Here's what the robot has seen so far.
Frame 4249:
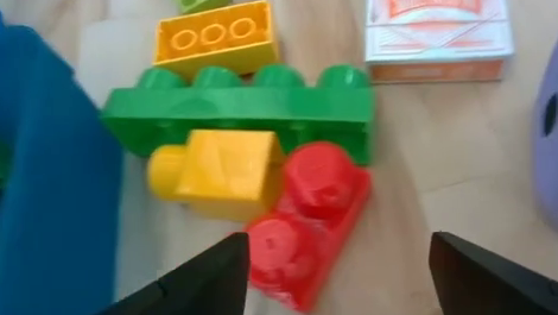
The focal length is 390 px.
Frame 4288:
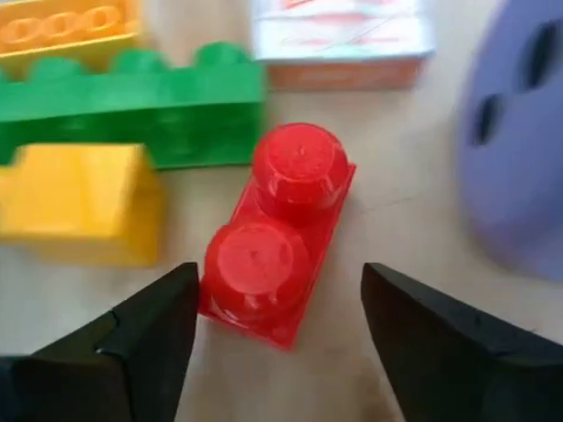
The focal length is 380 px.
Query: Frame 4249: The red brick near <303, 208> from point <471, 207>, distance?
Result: 76 millimeters
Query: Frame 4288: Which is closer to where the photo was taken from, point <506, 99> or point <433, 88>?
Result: Point <506, 99>
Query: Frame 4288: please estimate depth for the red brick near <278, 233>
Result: 96 millimeters
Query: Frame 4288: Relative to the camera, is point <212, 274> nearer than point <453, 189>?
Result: Yes
